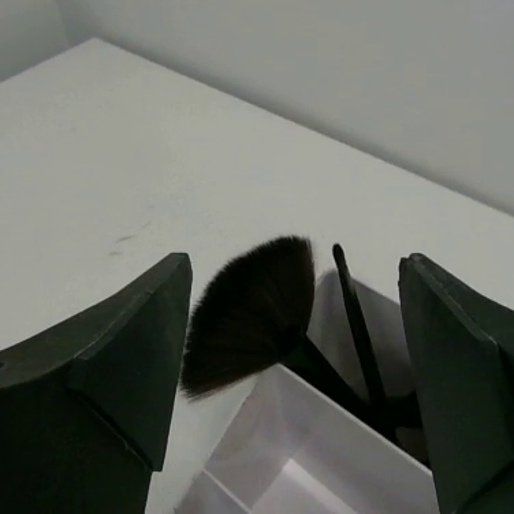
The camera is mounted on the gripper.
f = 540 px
Filling the blank in 'the fan brush near (254,316) is to the ___ of the thin stick near (353,323)', which word makes it true, right or left?
left
Name the side of the thin stick near (353,323) where the fan brush near (254,316) isn't, left or right.
right
